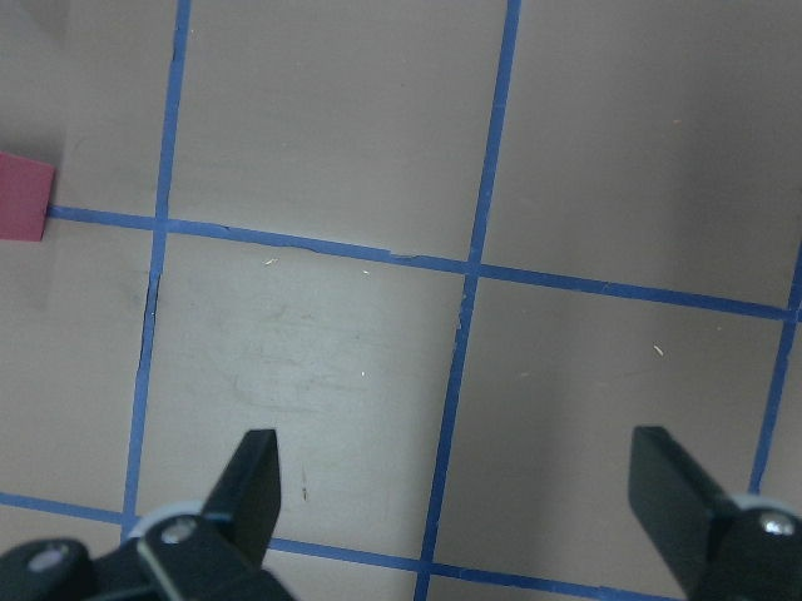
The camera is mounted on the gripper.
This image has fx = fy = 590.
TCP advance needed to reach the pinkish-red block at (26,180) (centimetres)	27.2
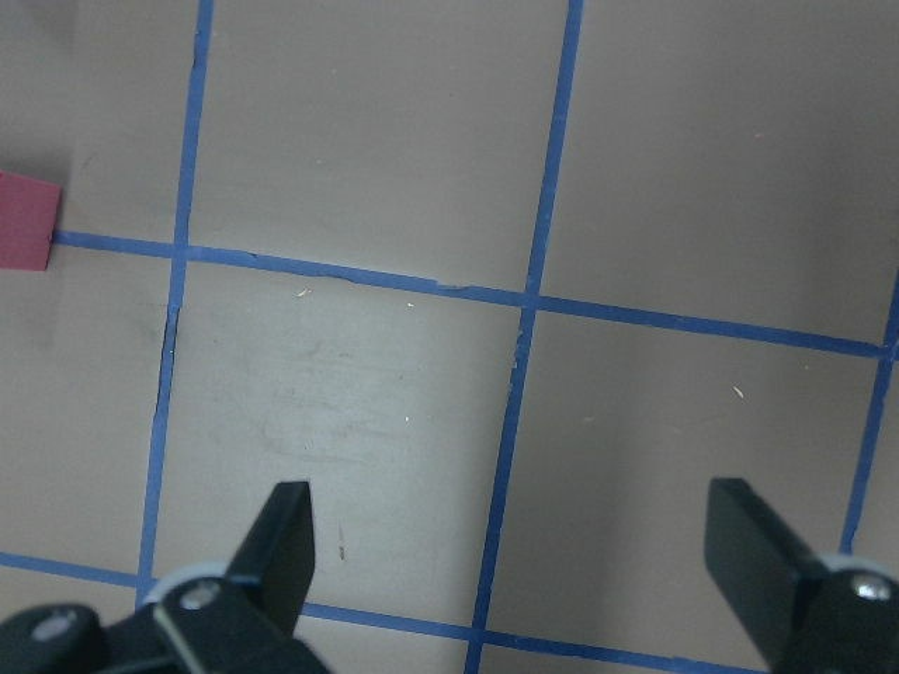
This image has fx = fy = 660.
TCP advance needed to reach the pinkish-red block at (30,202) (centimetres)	27.2
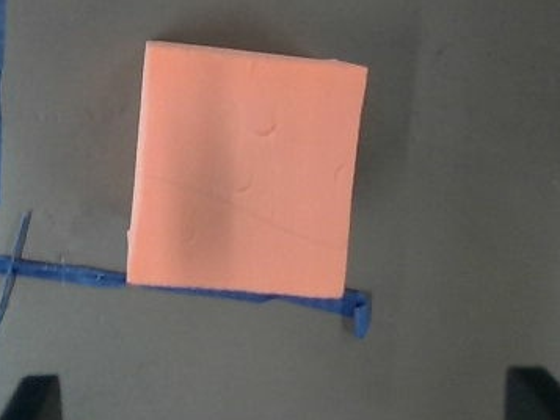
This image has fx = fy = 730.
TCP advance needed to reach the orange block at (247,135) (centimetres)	3.4
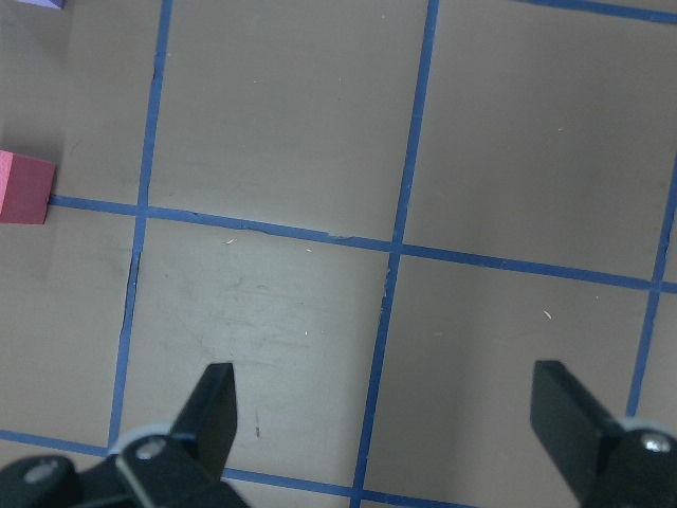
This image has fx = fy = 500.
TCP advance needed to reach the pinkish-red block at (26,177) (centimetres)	27.7
